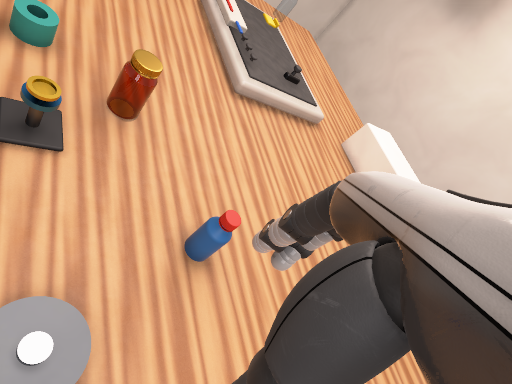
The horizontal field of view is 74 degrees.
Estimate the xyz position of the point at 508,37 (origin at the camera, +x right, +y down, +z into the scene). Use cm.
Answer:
(151.0, -92.4, 202.1)

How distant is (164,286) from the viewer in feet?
1.791

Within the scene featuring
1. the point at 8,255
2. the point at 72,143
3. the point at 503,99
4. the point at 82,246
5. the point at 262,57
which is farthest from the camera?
the point at 503,99

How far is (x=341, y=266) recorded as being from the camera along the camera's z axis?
0.085 meters

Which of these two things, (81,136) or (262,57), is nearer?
(81,136)

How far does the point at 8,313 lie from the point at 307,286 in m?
0.427

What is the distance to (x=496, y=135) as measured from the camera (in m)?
2.014

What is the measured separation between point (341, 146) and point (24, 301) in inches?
46.61

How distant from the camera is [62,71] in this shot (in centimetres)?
65.4

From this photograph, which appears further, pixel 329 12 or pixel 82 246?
pixel 329 12

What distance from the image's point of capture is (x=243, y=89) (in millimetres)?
1025

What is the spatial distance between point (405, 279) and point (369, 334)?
16 millimetres

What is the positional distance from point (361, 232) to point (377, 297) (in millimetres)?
28

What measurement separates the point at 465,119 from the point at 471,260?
8.191ft

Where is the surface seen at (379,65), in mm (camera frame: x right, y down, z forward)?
(961, -984, 2629)

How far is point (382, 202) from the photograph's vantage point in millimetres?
98

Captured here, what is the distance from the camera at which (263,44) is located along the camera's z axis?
125.8 cm

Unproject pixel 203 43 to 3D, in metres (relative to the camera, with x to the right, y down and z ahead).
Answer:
(-0.169, -0.478, 1.087)

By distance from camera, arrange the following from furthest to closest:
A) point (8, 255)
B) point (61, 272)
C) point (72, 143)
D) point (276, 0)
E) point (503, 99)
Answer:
point (276, 0) → point (503, 99) → point (72, 143) → point (61, 272) → point (8, 255)

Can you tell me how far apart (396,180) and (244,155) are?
791mm

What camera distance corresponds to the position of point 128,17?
0.898 metres

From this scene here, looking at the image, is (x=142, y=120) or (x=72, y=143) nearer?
(x=72, y=143)

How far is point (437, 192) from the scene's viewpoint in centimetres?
9.3
